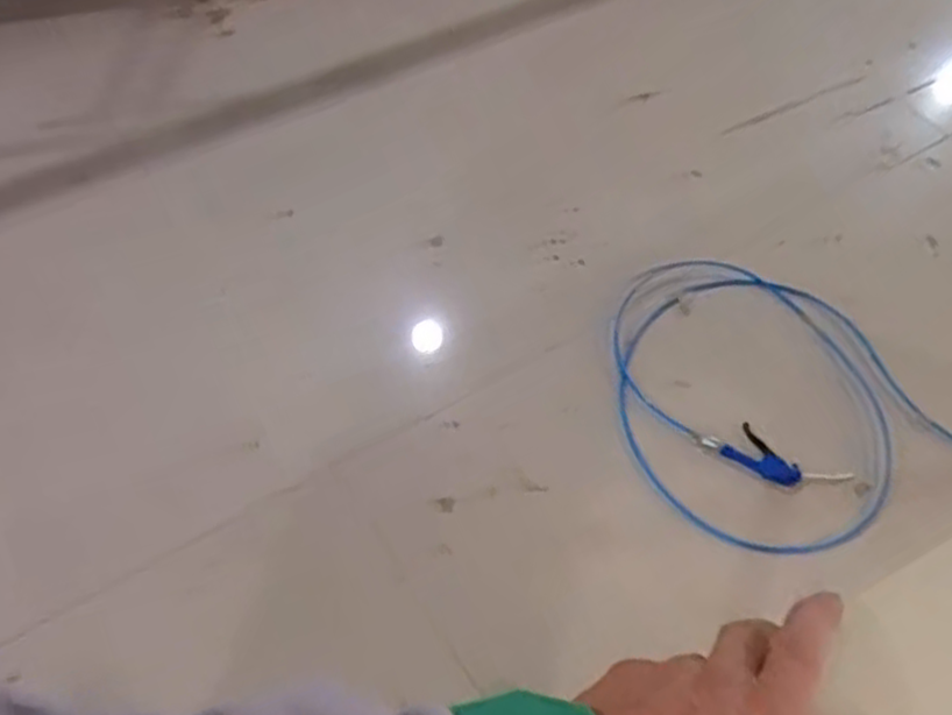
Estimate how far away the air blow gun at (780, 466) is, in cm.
156.3
